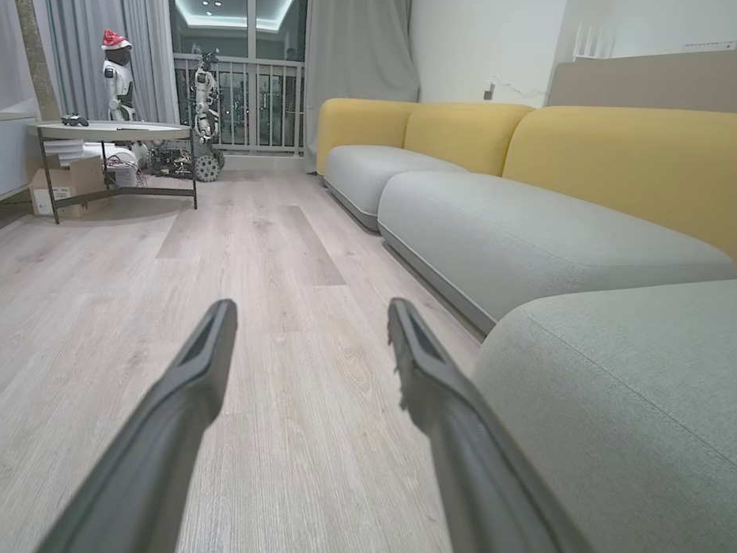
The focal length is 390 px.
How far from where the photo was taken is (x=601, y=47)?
6.613ft

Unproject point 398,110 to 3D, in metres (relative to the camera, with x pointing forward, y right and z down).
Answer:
(2.874, 0.221, -1.235)

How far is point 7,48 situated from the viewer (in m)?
2.00

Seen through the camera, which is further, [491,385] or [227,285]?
[227,285]

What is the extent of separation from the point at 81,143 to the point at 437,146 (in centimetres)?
204.7

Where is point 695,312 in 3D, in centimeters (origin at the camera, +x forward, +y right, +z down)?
(60.5, 47.4, 5.2)

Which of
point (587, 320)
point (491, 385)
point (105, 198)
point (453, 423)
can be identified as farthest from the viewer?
point (105, 198)

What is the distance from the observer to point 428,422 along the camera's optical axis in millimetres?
87

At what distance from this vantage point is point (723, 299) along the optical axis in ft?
2.18

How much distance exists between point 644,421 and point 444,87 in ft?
10.15

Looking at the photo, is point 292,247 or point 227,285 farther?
point 292,247

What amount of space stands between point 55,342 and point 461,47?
3028 millimetres

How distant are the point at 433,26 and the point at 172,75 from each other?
2265mm

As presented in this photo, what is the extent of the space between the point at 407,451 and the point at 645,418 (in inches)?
16.90

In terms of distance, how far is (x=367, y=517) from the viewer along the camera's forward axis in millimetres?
623

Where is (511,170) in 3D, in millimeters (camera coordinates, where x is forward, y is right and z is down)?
(1888, 664, -501)

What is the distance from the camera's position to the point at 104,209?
202.9 cm

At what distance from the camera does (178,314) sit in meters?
1.11

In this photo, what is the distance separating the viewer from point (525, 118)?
183.8 cm

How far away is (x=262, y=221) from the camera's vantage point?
6.705 feet

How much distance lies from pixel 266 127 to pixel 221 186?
1221 mm

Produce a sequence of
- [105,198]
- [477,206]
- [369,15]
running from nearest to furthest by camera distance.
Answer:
1. [477,206]
2. [105,198]
3. [369,15]
